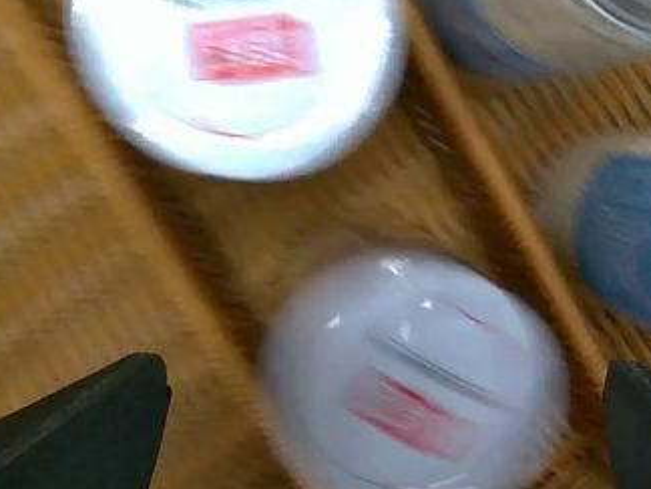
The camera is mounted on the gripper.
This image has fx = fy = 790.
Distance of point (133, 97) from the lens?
About 0.162 m.
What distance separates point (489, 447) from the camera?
About 0.170 m.
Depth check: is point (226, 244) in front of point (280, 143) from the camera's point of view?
No.
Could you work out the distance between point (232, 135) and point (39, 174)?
About 0.113 m.
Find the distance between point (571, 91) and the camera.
About 0.269 m.
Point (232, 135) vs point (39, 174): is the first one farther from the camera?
No.
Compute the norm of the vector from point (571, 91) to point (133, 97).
About 0.165 m.
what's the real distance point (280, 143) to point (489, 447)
About 0.080 m.
